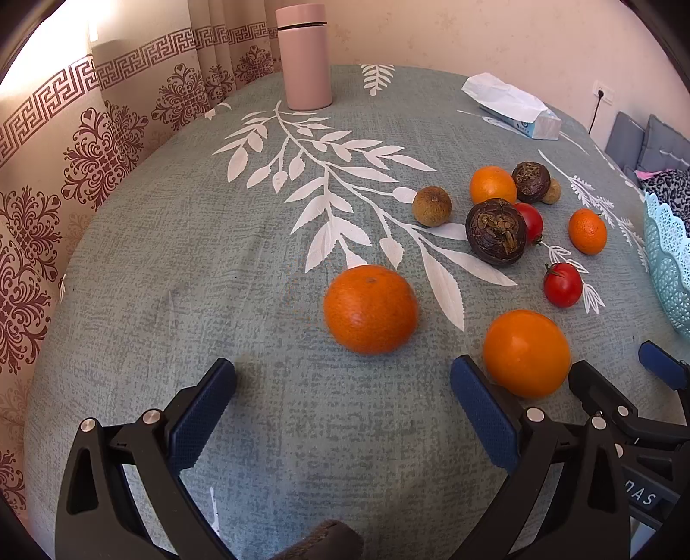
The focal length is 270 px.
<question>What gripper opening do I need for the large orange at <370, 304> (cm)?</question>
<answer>Approx. 3.8 cm</answer>
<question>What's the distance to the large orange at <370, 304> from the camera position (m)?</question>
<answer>Approx. 0.099 m</answer>
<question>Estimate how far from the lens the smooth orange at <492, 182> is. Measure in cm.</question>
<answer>Approx. 15.3 cm</answer>
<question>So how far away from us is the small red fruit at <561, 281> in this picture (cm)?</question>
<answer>Approx. 11.7 cm</answer>
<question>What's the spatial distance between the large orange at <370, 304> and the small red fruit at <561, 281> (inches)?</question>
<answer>Approx. 4.7 in</answer>
